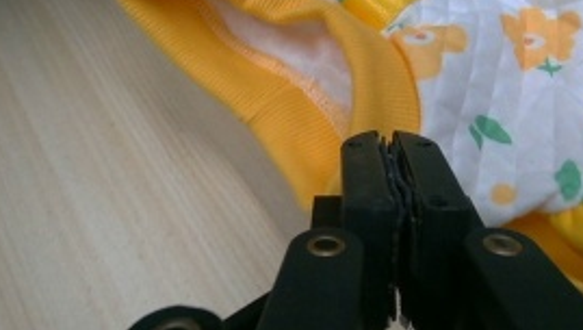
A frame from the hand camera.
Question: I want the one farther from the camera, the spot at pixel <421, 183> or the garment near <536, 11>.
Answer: The garment near <536, 11>

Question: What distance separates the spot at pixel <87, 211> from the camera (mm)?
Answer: 179 mm

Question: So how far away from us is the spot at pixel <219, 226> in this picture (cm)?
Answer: 16.7 cm

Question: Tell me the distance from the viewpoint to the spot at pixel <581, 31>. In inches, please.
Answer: 5.6 in

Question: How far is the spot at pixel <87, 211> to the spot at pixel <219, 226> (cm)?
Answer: 5.0 cm

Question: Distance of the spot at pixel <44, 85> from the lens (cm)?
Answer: 20.8 cm

